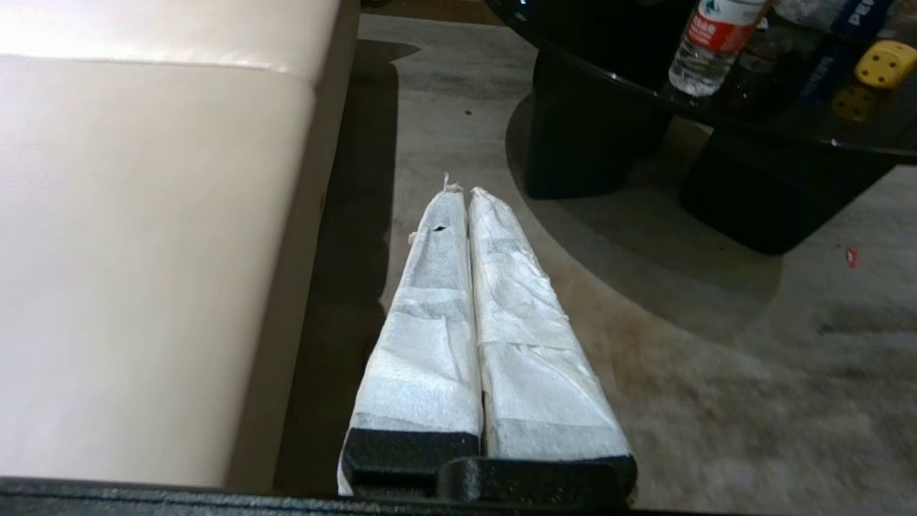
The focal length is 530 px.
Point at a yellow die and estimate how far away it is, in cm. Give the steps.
Pixel: (888, 63)
Opposite edges: (869, 50), (905, 79)
Apparent span = sqrt((905 - 869)^2 + (79 - 50)^2) = 46 px
True span: about 5.9 cm
Depth = focal length * true span / apparent span = 530 * 5.9 / 46 = 68.0 cm
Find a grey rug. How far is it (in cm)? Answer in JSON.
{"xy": [764, 354], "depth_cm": 90.0}
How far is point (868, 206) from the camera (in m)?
1.227
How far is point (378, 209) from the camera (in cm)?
110.9
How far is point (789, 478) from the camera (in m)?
0.752
